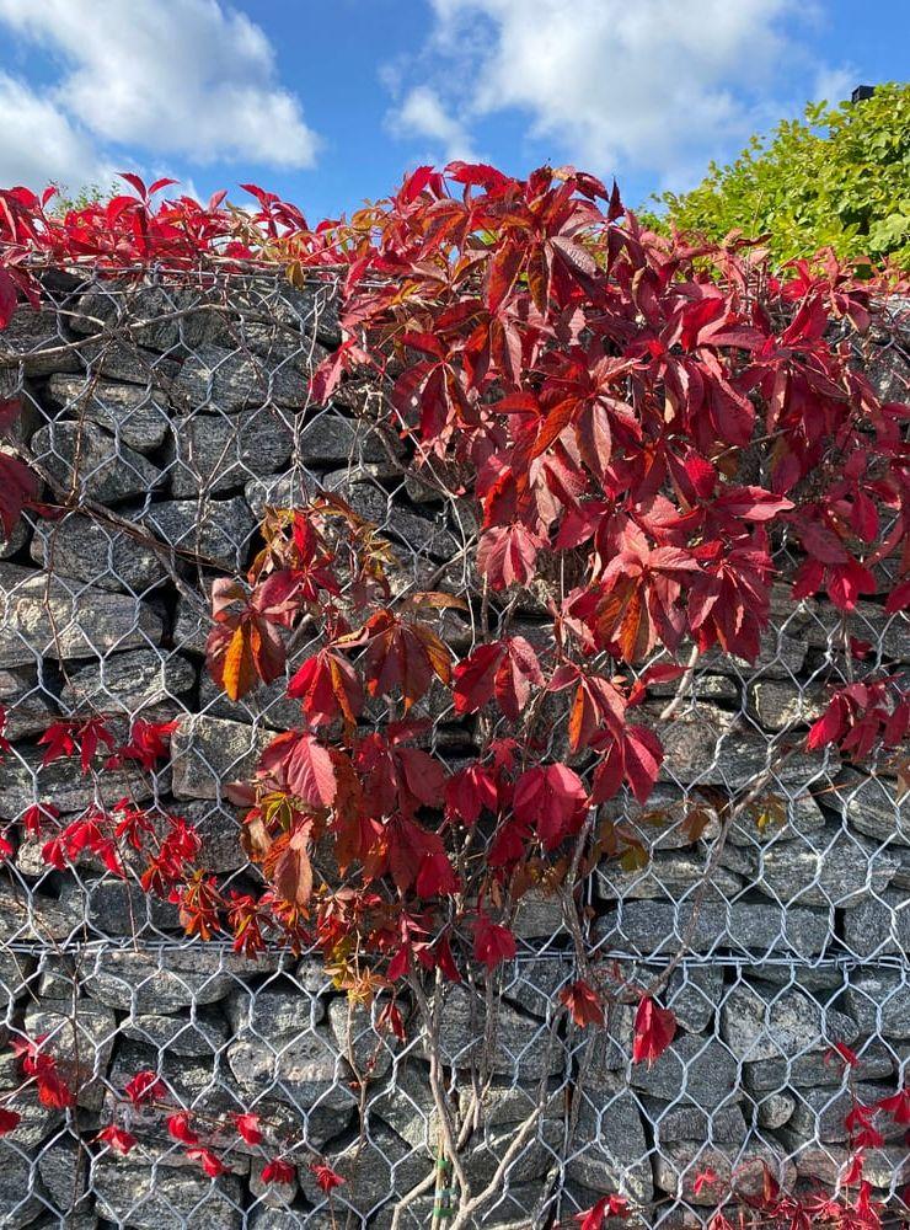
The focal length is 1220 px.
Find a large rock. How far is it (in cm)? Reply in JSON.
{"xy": [713, 929], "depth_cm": 155.7}
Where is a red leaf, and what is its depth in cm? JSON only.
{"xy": [551, 802], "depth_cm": 138.0}
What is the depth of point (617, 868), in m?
1.547
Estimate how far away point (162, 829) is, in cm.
147.5
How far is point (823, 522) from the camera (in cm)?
146.7
